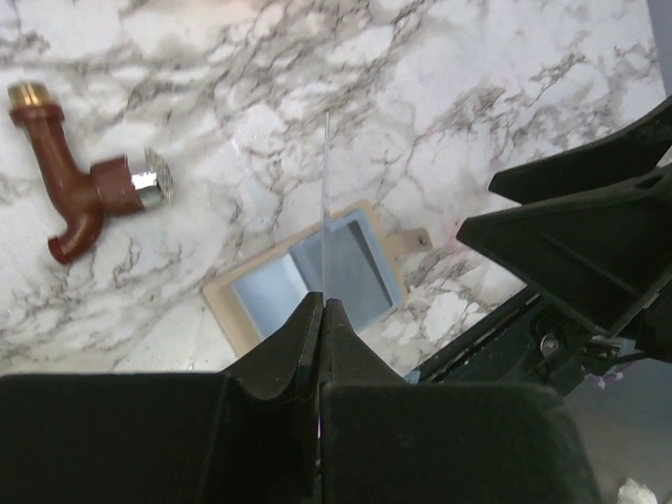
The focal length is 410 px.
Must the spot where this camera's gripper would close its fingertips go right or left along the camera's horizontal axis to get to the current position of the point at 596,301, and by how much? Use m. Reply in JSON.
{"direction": "right", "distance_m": 0.119}

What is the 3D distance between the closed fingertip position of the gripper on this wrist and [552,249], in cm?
10.9

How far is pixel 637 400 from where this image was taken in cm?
56.2

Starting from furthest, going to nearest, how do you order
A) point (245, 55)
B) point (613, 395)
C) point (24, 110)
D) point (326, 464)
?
point (613, 395) > point (245, 55) > point (24, 110) > point (326, 464)

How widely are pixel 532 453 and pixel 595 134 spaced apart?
0.59 m

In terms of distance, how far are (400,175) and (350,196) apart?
0.06 m

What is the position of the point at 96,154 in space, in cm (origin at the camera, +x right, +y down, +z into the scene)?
(-16.4, -6.9, 27.5)

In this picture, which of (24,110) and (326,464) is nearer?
(326,464)

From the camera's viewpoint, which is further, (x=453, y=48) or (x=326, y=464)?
(x=453, y=48)

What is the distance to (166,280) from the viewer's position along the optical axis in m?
0.30

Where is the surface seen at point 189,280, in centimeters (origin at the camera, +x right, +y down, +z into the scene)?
(-11.1, 1.8, 30.6)

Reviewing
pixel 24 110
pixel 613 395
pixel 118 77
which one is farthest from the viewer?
pixel 613 395

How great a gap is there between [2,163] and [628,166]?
380 mm

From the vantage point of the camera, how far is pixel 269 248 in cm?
33.1

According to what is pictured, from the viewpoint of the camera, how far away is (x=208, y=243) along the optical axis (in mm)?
310

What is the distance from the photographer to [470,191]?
1.378 ft

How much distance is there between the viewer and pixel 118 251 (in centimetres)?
28.4

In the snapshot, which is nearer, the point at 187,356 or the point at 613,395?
the point at 187,356

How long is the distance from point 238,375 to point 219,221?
0.822ft

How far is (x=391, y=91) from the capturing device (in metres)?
0.37

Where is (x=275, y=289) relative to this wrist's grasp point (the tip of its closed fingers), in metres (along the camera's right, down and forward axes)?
(-0.044, 0.007, 0.178)

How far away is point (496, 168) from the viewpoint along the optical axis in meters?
0.43

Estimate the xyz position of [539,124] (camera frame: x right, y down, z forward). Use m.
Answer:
(0.225, -0.149, 0.459)

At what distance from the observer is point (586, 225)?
172 mm

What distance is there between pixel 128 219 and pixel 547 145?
1.436ft

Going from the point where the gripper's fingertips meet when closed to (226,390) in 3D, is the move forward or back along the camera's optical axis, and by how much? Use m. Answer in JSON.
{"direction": "back", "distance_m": 0.110}

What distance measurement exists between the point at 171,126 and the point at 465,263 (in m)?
0.30
